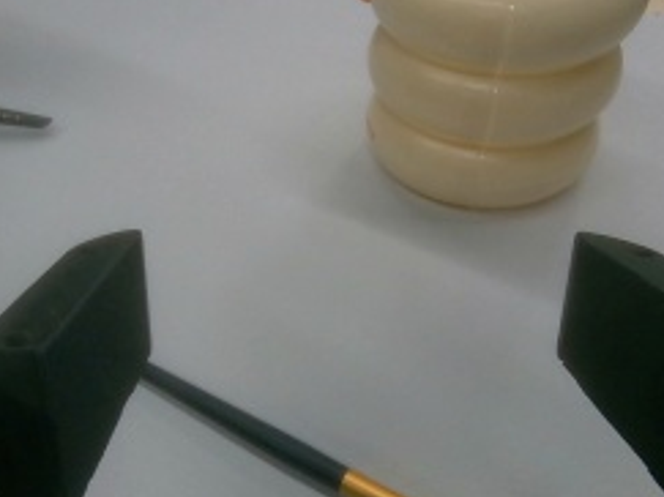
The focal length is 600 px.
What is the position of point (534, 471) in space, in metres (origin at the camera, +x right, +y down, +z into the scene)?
(0.060, 0.066, 0.182)

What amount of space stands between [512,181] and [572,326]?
151 millimetres

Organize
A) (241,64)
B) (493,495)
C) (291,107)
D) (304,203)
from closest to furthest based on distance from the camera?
(493,495) < (304,203) < (291,107) < (241,64)

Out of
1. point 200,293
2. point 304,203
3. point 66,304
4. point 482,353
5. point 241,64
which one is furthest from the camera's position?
point 241,64

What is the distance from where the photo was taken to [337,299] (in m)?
0.23

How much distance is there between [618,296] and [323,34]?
1.092ft

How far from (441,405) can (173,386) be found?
9.0 centimetres

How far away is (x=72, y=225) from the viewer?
0.864 feet

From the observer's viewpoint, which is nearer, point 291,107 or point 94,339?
point 94,339

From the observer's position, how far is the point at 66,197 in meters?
0.28

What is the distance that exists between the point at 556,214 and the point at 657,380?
187 mm

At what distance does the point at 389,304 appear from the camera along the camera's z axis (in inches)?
8.97

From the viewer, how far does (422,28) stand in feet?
0.69

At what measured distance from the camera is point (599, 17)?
201 millimetres

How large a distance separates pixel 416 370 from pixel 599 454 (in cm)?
6.0

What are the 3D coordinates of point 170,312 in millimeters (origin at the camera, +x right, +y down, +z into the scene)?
(-63, 25, 228)

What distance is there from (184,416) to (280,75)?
0.22 metres

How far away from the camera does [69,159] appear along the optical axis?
0.30m

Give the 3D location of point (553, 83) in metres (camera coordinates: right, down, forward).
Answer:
(0.080, -0.060, 0.216)

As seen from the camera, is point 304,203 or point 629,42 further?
point 629,42

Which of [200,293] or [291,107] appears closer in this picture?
[200,293]

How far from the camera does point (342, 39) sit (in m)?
0.38

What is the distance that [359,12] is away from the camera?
40.5 centimetres
